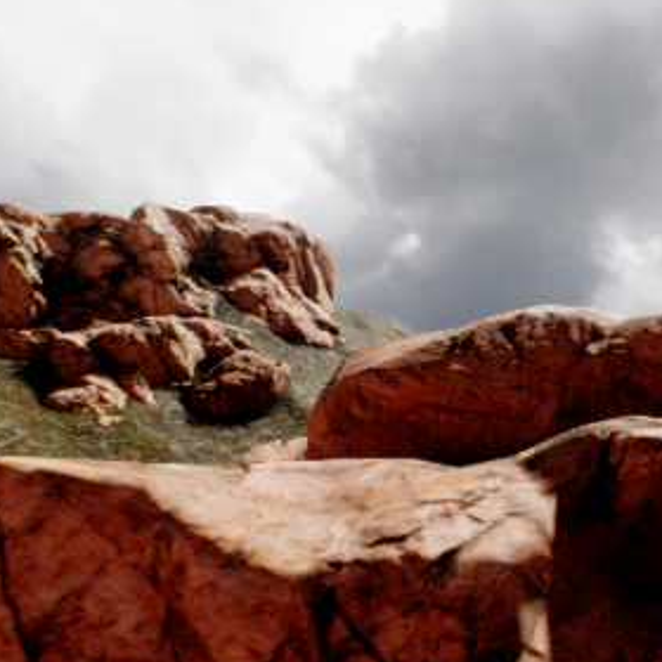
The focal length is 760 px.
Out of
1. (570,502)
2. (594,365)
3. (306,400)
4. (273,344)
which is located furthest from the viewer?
(273,344)

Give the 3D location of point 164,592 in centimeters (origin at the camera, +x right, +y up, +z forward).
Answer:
(-372, -608, 1771)

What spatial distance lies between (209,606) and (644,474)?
10.5m

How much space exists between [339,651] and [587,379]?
496 inches

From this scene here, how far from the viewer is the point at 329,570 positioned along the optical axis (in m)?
16.8

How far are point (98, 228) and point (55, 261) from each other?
6.51 m

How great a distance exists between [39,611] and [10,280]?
5340 cm

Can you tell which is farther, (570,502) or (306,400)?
(306,400)

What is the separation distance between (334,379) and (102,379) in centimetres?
3663

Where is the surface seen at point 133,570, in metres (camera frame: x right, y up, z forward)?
(-4.58, -5.80, 18.51)

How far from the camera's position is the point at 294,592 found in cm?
1651

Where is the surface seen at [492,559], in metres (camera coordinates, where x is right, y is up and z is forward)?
(3.56, -5.01, 15.82)

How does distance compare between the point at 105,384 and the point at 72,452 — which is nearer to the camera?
the point at 72,452

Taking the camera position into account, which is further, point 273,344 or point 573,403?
point 273,344

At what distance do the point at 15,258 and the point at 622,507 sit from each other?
61.0m

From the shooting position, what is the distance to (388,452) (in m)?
26.8

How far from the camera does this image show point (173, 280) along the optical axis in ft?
260

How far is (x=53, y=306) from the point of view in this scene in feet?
240

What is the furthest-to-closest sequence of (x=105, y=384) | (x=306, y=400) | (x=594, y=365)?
(x=306, y=400) > (x=105, y=384) > (x=594, y=365)

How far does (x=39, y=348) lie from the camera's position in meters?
65.8

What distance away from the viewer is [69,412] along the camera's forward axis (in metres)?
59.4

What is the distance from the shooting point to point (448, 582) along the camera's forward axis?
15743 mm

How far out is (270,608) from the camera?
646 inches
